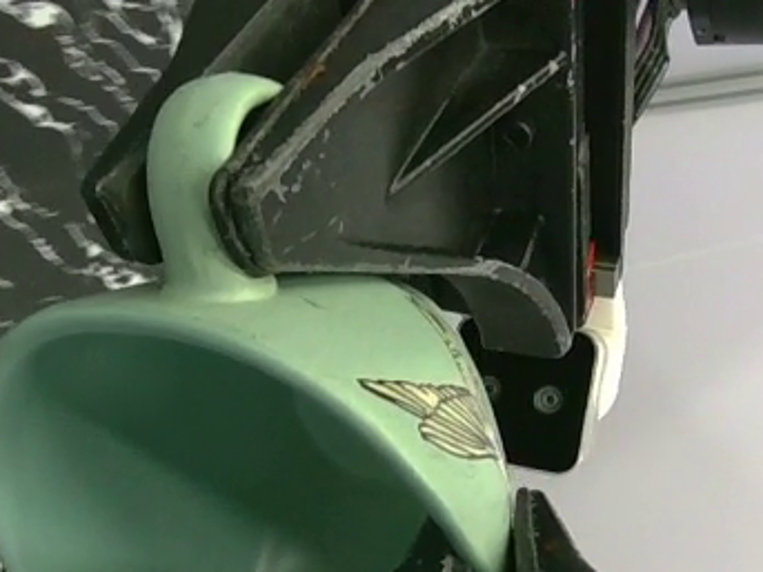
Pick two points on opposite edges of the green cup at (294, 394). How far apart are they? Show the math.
Actual span ≈ 6.5 cm
Edge pixels: (9, 333), (496, 438)
Span in the image = √((496 - 9)² + (438 - 333)²) = 498 px
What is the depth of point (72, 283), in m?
0.531
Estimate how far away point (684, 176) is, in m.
1.001
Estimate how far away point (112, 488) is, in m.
0.141
